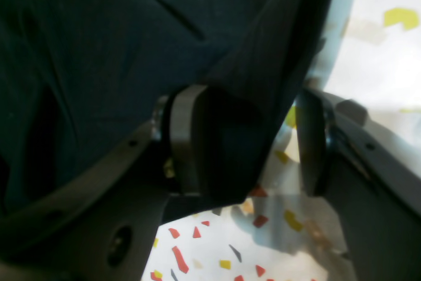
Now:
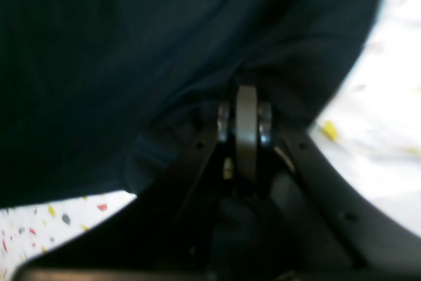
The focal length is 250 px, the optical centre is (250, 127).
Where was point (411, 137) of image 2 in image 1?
[409, 89]
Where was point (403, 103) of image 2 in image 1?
[380, 47]
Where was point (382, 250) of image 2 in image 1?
on the gripper
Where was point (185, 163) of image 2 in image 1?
on the gripper
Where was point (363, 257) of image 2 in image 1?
on the gripper
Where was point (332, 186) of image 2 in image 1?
on the gripper
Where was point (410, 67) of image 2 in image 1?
out of view
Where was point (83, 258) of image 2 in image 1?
on the gripper
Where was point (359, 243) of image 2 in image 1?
on the gripper
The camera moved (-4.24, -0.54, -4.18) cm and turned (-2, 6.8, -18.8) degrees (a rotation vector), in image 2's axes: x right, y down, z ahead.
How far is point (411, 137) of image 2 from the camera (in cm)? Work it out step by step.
In image 1: (409, 89)
Lens distortion: small
With the camera's turn undone = (409, 89) rotated by (2, -6.8, 18.8) degrees = (376, 128)
Shift in x = 376 - 411 = -35 px
Pixels from centre = 376 - 250 = 126 px
Depth = (focal length * move right - pixels from centre * move ahead) / shift = (250 * (-4.24) - 126 * (-4.18)) / (-35) = (-1060 - (-526.68)) / (-35) = -533.32 / (-35) = 15.2 cm
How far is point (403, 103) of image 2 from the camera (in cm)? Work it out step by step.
In image 1: (380, 47)
Lens distortion: small
With the camera's turn undone = (380, 47) rotated by (2, -6.8, 18.8) degrees = (365, 82)
Shift in x = 365 - 403 = -38 px
Pixels from centre = 365 - 250 = 115 px
Depth = (focal length * move right - pixels from centre * move ahead) / shift = (250 * (-4.24) - 115 * (-4.18)) / (-38) = (-1060 - (-480.7)) / (-38) = -579.3 / (-38) = 15.2 cm
